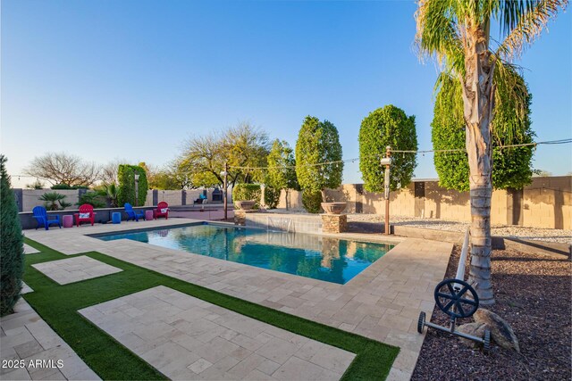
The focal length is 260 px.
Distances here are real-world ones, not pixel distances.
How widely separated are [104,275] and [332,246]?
22.8 feet

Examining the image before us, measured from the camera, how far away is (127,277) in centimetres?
549

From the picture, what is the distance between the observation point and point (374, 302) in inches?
170

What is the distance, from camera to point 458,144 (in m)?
10.6

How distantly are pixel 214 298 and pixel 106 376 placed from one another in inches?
78.8

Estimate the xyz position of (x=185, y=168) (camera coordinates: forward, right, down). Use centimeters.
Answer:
(2714, -1065, -237)

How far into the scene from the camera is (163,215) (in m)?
16.9

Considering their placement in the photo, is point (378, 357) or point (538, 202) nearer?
point (378, 357)

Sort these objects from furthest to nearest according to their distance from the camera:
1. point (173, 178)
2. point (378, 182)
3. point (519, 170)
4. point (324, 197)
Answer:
1. point (173, 178)
2. point (324, 197)
3. point (378, 182)
4. point (519, 170)

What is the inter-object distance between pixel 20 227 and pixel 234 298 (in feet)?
11.2

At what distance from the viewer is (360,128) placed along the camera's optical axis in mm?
14328

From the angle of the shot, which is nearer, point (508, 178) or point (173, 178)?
point (508, 178)

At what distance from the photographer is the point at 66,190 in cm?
1831

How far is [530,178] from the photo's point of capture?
9633 mm

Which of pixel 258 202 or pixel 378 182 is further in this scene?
pixel 258 202

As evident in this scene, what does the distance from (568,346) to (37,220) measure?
1761 centimetres

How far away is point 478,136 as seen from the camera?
4.33 metres

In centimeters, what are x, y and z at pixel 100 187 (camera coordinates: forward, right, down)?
(2016, -1458, -21)

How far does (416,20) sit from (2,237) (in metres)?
7.58

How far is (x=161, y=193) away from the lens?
25578 millimetres

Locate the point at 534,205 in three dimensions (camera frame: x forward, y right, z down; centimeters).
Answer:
(1045, 1011, 62)

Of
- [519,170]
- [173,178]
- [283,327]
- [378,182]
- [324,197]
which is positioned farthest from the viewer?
[173,178]

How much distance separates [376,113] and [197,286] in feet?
40.2
